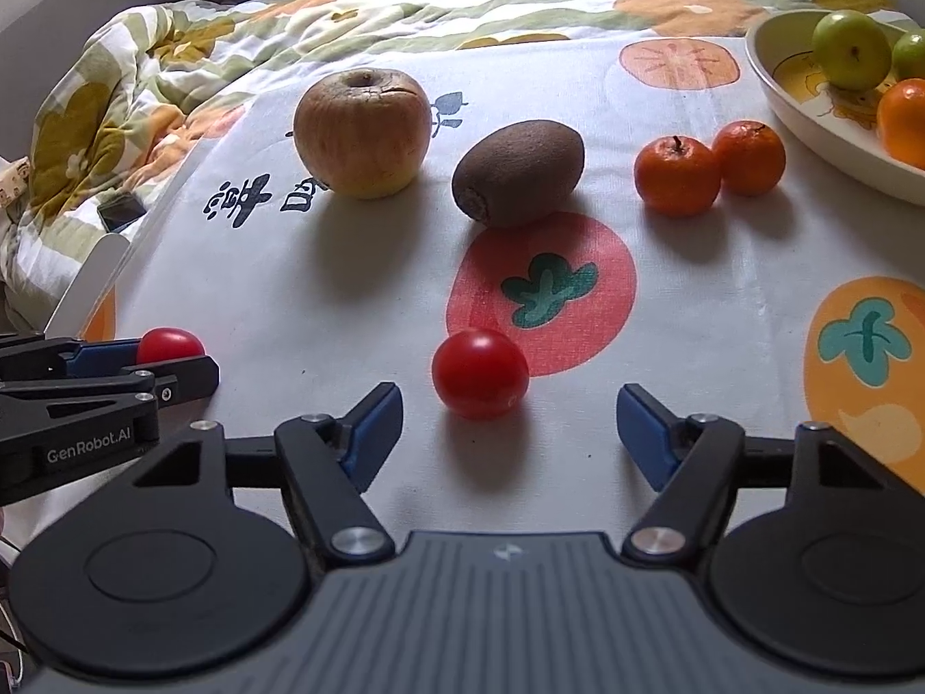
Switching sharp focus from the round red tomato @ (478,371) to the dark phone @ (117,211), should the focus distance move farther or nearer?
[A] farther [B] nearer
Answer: A
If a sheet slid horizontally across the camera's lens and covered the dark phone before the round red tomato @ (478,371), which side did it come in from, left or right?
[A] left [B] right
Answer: A
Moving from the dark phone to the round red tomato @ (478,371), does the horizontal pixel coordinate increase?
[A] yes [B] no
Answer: A
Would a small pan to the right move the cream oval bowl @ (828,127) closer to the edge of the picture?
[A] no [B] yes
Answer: A
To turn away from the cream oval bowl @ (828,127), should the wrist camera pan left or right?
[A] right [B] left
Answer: B
